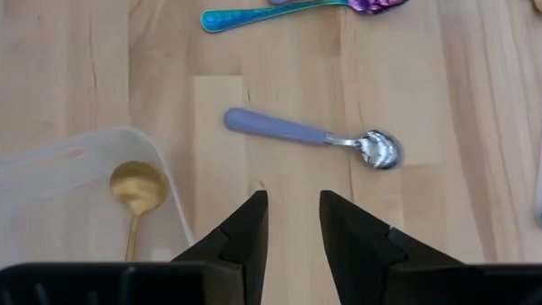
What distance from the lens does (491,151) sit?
0.287m

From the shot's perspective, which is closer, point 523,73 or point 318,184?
point 318,184

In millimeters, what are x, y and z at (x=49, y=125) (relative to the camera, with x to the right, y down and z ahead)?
(-168, -20, 220)

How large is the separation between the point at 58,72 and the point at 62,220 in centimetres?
11.3

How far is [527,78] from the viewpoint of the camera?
0.305 meters

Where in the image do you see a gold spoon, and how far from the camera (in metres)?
[135,193], 0.209 metres

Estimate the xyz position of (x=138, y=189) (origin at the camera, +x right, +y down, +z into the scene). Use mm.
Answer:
(-94, 26, 209)

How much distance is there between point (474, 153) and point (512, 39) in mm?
136

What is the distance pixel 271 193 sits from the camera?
244mm

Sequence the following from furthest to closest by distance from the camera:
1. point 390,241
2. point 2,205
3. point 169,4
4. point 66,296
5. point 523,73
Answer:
point 523,73
point 169,4
point 2,205
point 390,241
point 66,296

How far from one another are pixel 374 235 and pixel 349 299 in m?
0.022

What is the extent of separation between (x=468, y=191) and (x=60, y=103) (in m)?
0.360

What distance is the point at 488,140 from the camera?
288mm

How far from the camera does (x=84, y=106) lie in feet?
0.743

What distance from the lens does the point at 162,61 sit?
0.242 m

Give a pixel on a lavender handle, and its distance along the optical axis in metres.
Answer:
(309, 134), 0.250 metres

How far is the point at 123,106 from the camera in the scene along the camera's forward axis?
0.232 meters

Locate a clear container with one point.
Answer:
(64,182)

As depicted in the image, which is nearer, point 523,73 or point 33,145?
point 33,145

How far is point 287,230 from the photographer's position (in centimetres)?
24.2
